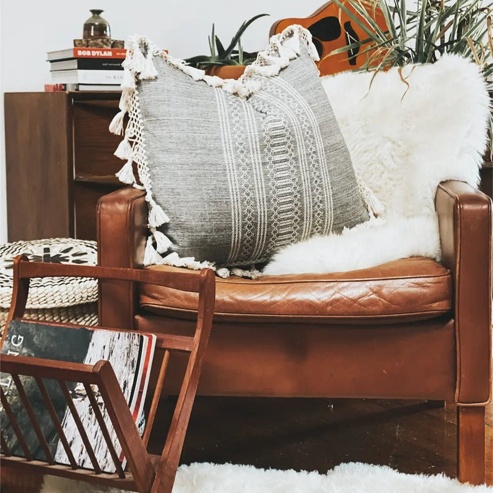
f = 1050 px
Prompt: Compute the real length of the leather seat cushion at pixel [320, 294].
A: 0.37 m B: 0.53 m C: 0.76 m
Response: B

Prompt: Camera-to-brown leather armchair at pixel [334, 320] range?
A: 1.14 m B: 1.79 m C: 0.73 m
Response: B

Prompt: Looking at the white sheepskin throw at pixel [400, 158], how wide is it?
A: 0.30 m B: 0.48 m C: 0.19 m D: 0.77 m
Response: B

